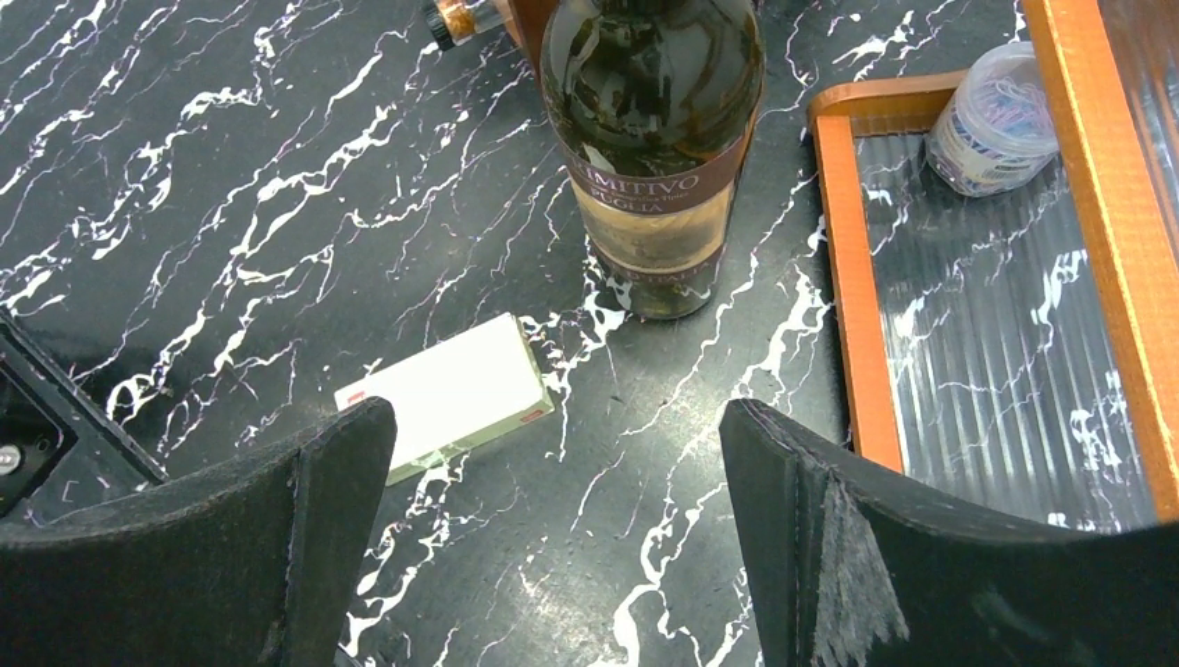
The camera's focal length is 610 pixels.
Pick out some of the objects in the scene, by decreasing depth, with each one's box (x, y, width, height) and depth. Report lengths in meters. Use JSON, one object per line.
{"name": "white box", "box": [335, 314, 218, 171], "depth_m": 0.330}
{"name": "clear plastic container", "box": [926, 43, 133, 154], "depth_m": 0.290}
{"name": "orange framed tray", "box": [809, 0, 370, 521], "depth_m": 0.184}
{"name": "green glass wine bottle", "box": [541, 0, 224, 320], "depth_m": 0.177}

